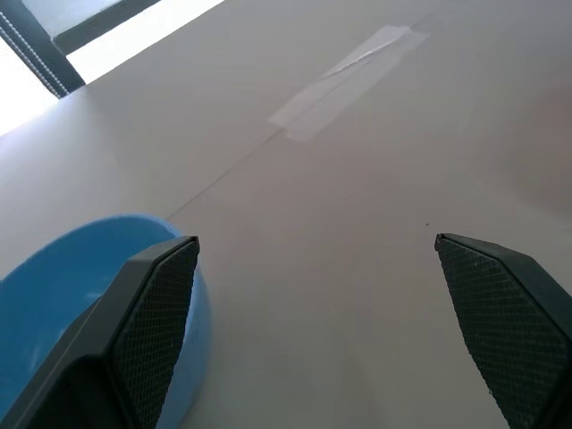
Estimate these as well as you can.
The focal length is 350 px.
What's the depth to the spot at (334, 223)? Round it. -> 24 centimeters
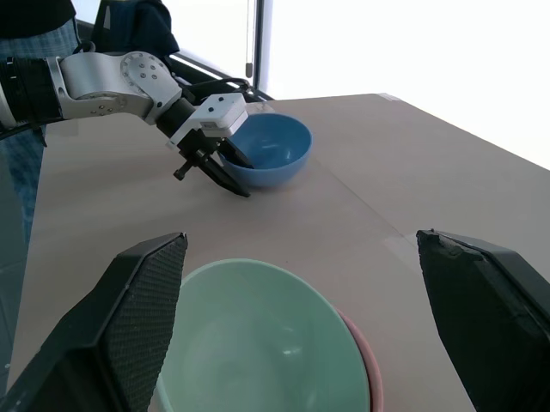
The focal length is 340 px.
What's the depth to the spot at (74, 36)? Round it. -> 82 centimeters
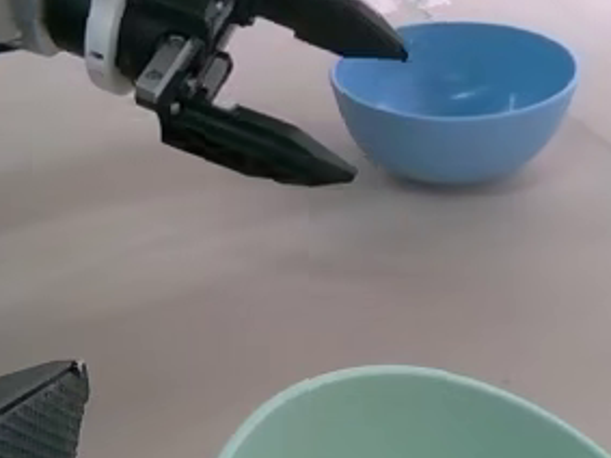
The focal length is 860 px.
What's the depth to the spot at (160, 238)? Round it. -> 43 centimeters
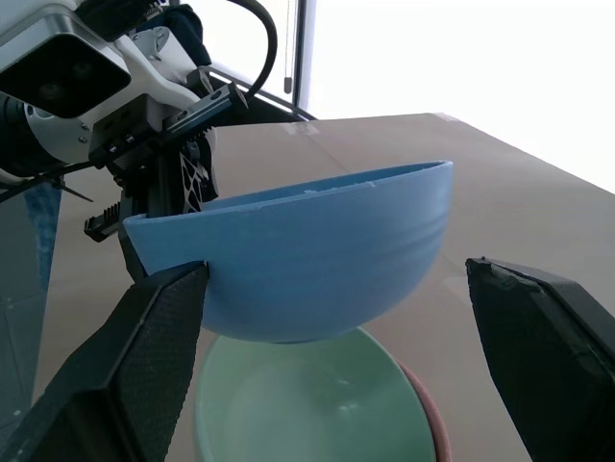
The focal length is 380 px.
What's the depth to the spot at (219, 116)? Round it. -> 18 centimeters
